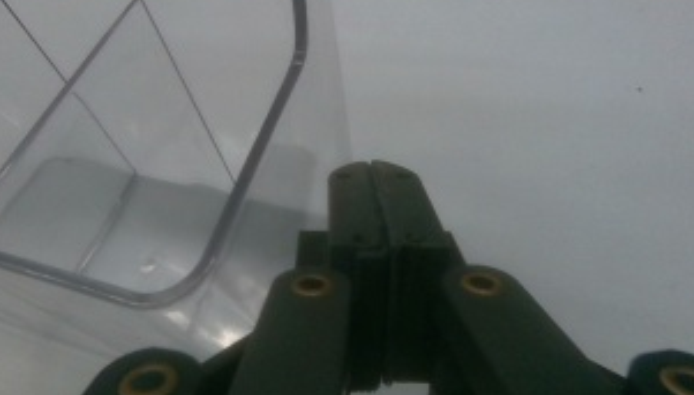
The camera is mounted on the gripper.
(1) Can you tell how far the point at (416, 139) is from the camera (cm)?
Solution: 18.1 centimetres or so.
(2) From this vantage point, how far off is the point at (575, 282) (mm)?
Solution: About 149 millimetres from the camera.
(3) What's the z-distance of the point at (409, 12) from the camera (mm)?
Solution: Approximately 216 millimetres.
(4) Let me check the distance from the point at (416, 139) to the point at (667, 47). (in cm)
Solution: Just about 10.5 centimetres.
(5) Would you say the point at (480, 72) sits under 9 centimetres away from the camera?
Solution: No.
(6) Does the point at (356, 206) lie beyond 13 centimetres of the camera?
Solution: No.
